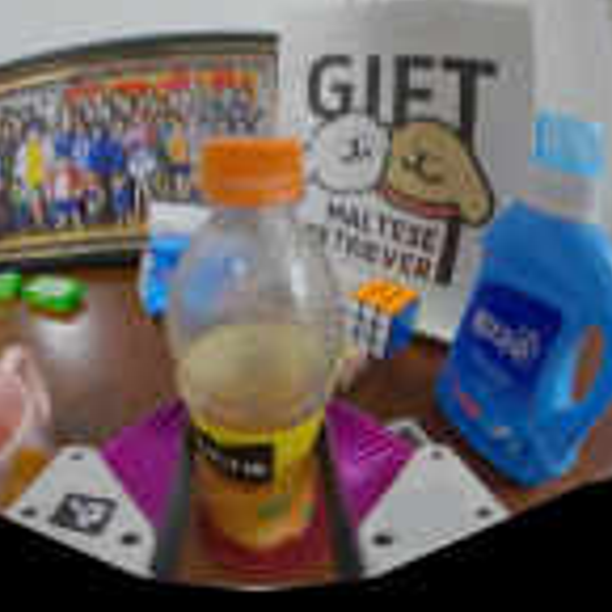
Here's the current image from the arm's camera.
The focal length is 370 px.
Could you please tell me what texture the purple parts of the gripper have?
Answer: Parallel ridges.
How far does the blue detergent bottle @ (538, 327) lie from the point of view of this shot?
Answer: Approx. 19.6 cm
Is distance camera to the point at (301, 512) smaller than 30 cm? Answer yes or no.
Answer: Yes
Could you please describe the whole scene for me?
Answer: A gripper with purple ribbed fingers is around a partly filled plastic drink bottle above a dark brown tabletop. Around it are a blue jug-shaped bottle, a puzzle cube, a pink mug and some small green items. A framed group picture and a white bag with printed artwork stand at the back.
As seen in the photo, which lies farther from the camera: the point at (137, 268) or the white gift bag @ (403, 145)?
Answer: The point at (137, 268)
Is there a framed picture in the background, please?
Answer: Yes, there is.
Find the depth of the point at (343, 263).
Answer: Approx. 42.3 cm
